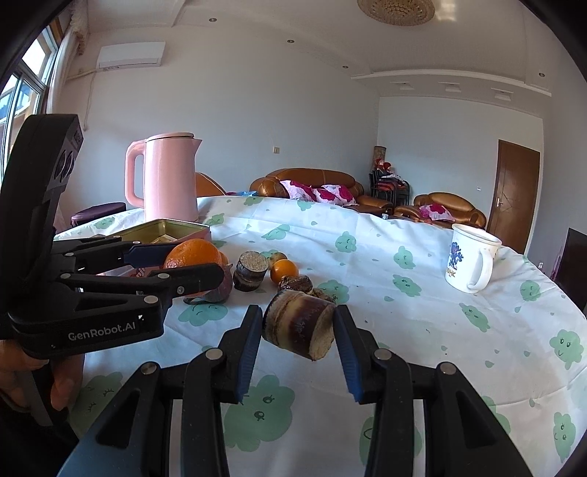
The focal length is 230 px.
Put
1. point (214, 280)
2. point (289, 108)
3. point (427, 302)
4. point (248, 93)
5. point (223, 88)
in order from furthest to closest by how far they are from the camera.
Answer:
point (289, 108)
point (248, 93)
point (223, 88)
point (427, 302)
point (214, 280)

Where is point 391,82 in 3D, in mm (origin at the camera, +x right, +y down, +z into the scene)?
(1744, -3121, 2987)

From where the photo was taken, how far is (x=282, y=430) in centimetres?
11.2

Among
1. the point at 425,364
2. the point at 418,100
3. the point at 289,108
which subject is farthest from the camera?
the point at 418,100

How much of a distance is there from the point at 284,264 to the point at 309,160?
3.342 meters

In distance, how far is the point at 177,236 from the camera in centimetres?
39.4

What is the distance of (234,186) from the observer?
269.7cm

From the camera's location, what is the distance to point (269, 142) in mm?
2780

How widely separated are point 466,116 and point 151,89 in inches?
189.29

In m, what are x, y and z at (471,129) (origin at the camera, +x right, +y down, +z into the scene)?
(3.122, -2.197, 2.633)

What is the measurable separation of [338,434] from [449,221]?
138.16 inches

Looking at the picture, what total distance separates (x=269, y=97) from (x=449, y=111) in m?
3.268

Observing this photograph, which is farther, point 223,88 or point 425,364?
point 223,88

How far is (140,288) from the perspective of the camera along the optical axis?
93 mm

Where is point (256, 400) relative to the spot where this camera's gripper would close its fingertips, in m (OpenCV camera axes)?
(-0.029, 0.068, 0.003)

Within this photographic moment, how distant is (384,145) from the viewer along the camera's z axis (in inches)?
160.55

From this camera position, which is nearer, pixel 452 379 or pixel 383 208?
pixel 452 379

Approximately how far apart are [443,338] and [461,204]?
3.774 m

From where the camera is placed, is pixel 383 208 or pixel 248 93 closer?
pixel 248 93

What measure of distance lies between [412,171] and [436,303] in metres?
4.384

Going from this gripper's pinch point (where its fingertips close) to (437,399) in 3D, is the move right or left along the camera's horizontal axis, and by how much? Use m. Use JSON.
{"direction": "right", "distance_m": 0.044}

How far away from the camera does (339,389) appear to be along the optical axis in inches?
5.75

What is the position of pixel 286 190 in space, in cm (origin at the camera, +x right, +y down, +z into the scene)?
(-11.9, -73.7, 262.6)

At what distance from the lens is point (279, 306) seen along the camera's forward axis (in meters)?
0.117

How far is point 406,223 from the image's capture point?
0.441 m

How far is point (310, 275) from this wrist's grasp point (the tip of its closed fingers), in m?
0.189

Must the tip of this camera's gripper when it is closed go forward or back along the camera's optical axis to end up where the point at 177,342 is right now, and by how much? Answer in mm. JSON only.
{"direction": "forward", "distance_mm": 43}
